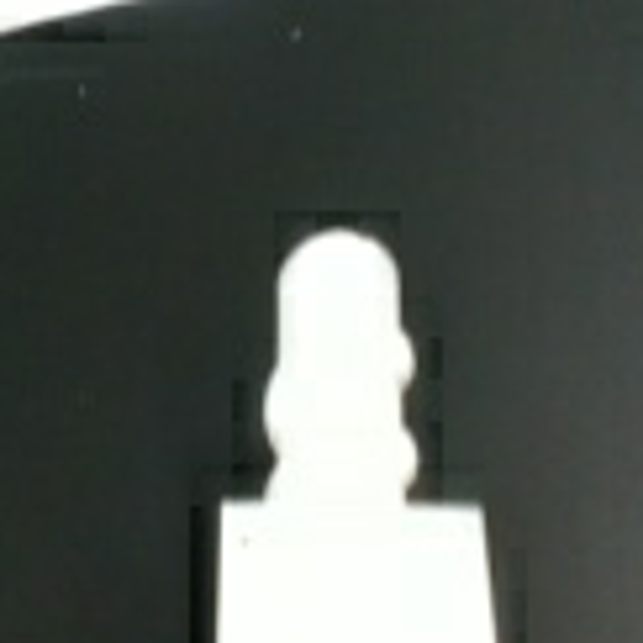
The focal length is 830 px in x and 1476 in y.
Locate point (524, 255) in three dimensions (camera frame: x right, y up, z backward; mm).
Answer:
(41, 8, -177)

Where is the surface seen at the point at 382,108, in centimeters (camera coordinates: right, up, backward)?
(1.4, 2.7, -19.1)

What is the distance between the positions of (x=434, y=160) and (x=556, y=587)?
6.1 centimetres

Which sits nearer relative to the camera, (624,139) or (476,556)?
(476,556)

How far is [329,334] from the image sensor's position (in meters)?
0.128

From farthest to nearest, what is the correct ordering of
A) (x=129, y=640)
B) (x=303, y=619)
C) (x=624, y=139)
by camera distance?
(x=624, y=139), (x=129, y=640), (x=303, y=619)

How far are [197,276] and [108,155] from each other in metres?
0.030

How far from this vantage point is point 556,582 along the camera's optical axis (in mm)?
149

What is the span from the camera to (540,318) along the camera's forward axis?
171 mm

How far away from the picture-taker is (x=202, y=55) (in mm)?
196

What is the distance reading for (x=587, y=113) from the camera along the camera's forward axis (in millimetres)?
192

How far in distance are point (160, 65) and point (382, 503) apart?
0.099 metres

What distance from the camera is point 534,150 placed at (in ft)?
0.616

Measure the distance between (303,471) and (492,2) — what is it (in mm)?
108

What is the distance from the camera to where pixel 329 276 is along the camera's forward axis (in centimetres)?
13.0

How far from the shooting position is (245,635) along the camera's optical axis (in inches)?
4.12

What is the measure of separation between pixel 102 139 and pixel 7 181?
0.85 inches

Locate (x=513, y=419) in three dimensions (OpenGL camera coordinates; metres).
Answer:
(0.036, -0.010, -0.162)

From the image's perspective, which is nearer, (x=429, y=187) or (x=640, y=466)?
(x=640, y=466)

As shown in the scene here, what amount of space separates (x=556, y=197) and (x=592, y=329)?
0.81 inches

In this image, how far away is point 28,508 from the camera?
0.150 meters

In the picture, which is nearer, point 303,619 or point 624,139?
point 303,619

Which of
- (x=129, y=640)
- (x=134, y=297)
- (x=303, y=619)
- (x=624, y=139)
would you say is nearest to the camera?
(x=303, y=619)
